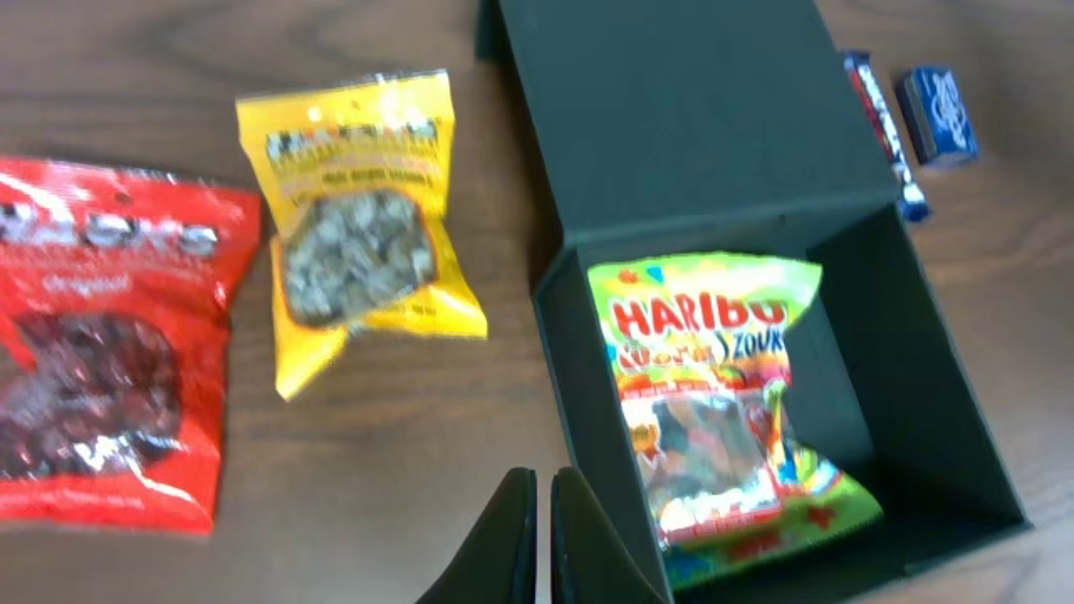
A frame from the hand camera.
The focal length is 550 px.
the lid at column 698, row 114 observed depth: 28.6 centimeters.
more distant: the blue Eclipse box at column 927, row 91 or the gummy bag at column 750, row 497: The blue Eclipse box.
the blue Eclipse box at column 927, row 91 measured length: 8.0 centimeters.
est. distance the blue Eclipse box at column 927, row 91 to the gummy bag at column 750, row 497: 35.3 centimeters.
